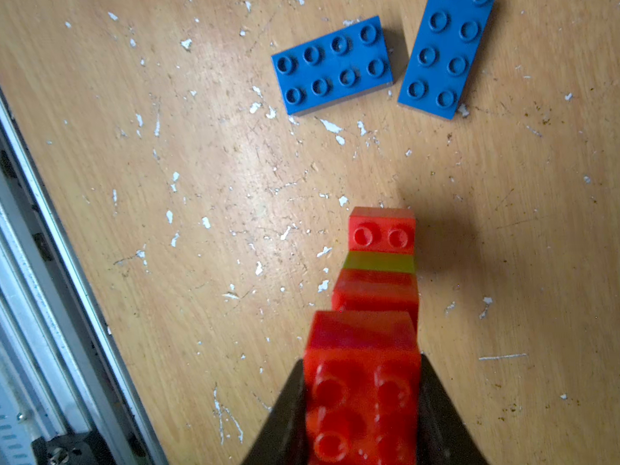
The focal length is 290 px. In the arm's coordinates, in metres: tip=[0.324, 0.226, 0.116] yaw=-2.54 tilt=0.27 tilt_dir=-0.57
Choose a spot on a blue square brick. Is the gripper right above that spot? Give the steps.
Blue square brick: at (460, 2)
Where the gripper would land: (353, 374)
Error right in the image ≈ 0.042 m
Error up in the image ≈ 0.132 m
Image right, in the arm's axes = (cos(yaw), sin(yaw)) = (cos(-2.54), sin(-2.54)) = (-0.824, -0.566)
Image up, in the arm's axes = (-sin(yaw), cos(yaw)) = (0.566, -0.824)
Move = error right * image right + error up * image up = 0.042 * (-0.824, -0.566) + 0.132 * (0.566, -0.824) = (0.040, -0.133) m
Target = tip + move = (0.324, 0.226) + (0.040, -0.133) = (0.364, 0.093) m
Length of the move = sqrt(0.040^2 + (-0.133)^2) = 0.139 m
Lined up (within 0.02 m)? 0.139 >= 0.02, so no
